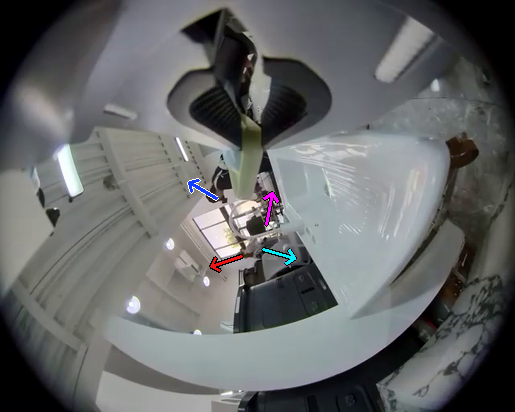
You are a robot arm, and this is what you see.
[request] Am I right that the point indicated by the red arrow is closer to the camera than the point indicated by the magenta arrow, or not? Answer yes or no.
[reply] no
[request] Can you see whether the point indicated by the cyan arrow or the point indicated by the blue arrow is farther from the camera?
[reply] point indicated by the blue arrow
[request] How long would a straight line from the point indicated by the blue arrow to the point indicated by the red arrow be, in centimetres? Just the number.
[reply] 464
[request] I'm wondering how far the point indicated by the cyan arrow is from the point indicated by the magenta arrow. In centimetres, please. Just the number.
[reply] 76
